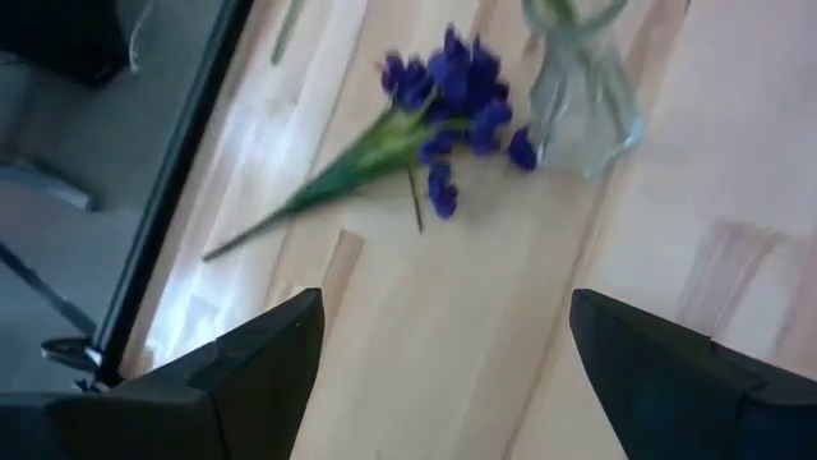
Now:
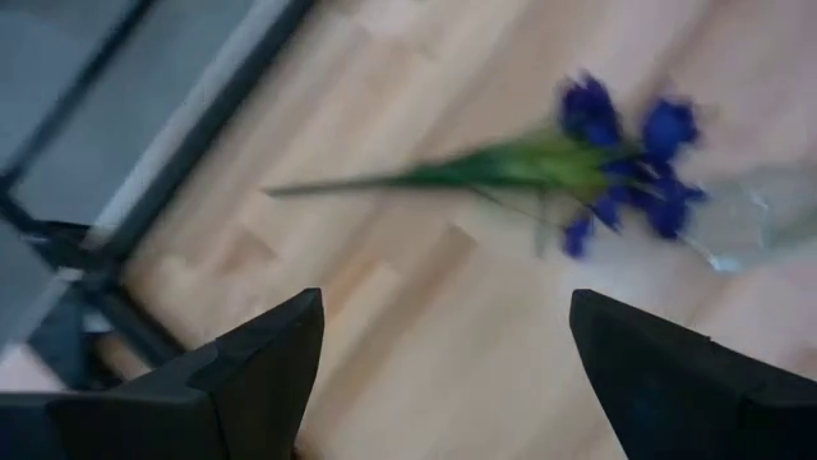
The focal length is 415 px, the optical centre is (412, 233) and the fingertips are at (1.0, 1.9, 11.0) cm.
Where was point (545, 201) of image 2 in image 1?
[413, 178]
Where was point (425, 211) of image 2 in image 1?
[321, 226]
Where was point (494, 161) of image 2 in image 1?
[353, 160]
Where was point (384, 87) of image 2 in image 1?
[269, 140]
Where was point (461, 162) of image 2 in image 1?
[328, 172]
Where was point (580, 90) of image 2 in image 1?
[389, 68]
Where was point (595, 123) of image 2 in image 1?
[412, 90]
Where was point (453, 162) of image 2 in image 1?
[323, 175]
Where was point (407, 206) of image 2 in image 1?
[307, 227]
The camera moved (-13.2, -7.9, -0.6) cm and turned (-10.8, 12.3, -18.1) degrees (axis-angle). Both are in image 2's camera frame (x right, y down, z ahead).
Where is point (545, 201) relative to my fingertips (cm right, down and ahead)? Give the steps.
In image 1: (413, 178)
Lens distortion: small
Without the rotation = (413, 178) rotated by (10.8, -12.3, 18.1) degrees = (353, 83)
Disparity in x = 353 − 545 = -192 px
Pixels from centre = 353 − 412 = -59 px
Depth = (focal length × move right − pixels from centre × move ahead) / disparity = (415 × (-13.2) − (-59) × (-0.6)) / (-192) = (-5478 − 35.4) / (-192) = -5513.4 / (-192) = 28.7 cm
Right of the camera = (x − centre x) × depth / focal length = (545 − 412) × 28.7 / 415 = 9.2 cm
Down from the camera = (y − centre y) × depth / focal length = (201 − 233) × 28.7 / 415 = -2.2 cm
Offset = (right, down, depth) − fingertips = (9.2, -2.2, 28.7) − (1.0, 1.9, 11.0) = (8.2, -4.1, 17.7) cm
Is that point where the fingertips would close? no
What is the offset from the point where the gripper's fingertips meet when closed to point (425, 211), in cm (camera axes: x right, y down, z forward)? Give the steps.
In image 1: (321, 226)
Lens distortion: small
Without the rotation = (321, 226) rotated by (10.8, -12.3, 18.1) degrees = (239, 98)
Disparity in x = 239 − 425 = -186 px
Pixels from centre = 239 − 412 = -173 px
Depth = (focal length × move right − pixels from centre × move ahead) / disparity = (415 × (-13.2) − (-173) × (-0.6)) / (-186) = (-5478 − 103.8) / (-186) = -5581.8 / (-186) = 30.0 cm
Right of the camera = (x − centre x) × depth / focal length = (425 − 412) × 30.0 / 415 = 0.9 cm
Down from the camera = (y − centre y) × depth / focal length = (211 − 233) × 30.0 / 415 = -1.6 cm
Offset = (right, down, depth) − fingertips = (0.9, -1.6, 30.0) − (1.0, 1.9, 11.0) = (-0.1, -3.5, 19.0) cm
Is that point where the fingertips would close? no
